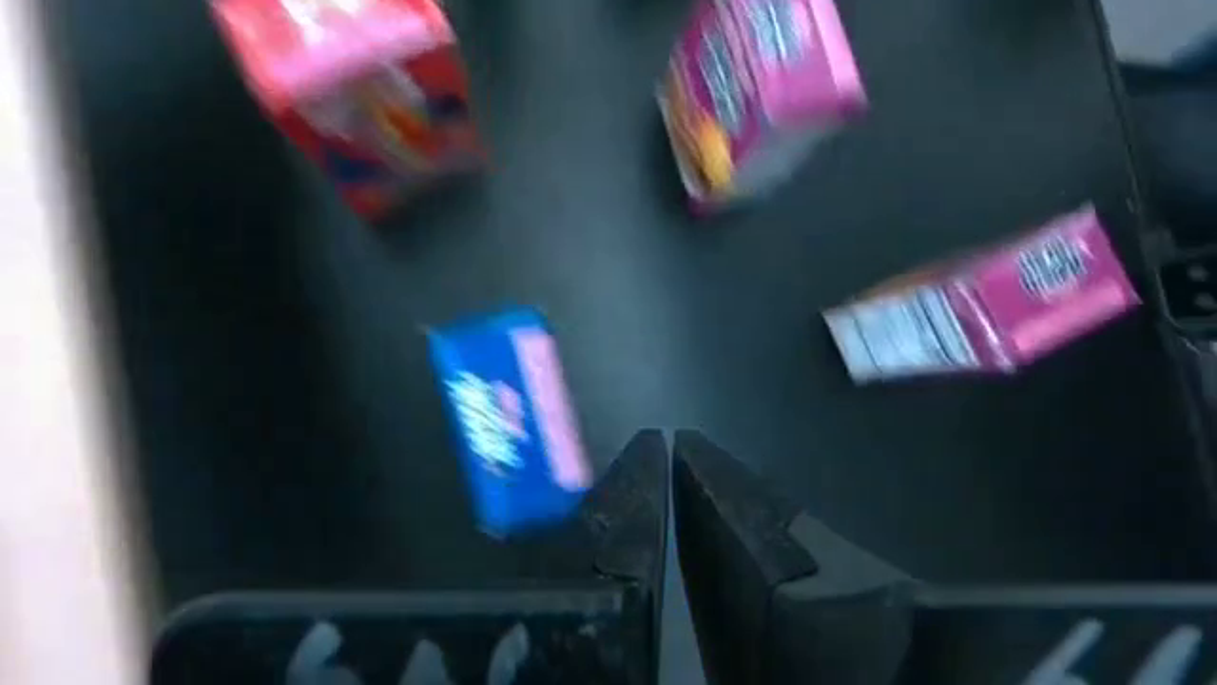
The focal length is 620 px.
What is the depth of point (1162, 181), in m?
0.393
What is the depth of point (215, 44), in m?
0.321
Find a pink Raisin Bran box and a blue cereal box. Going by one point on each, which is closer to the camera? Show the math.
Pink Raisin Bran box: pixel (974, 314), depth ≈ 23.8 cm
Blue cereal box: pixel (497, 362), depth ≈ 20.7 cm
Compare the depths: 20.7 < 23.8
Closer: blue cereal box
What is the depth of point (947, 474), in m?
0.362
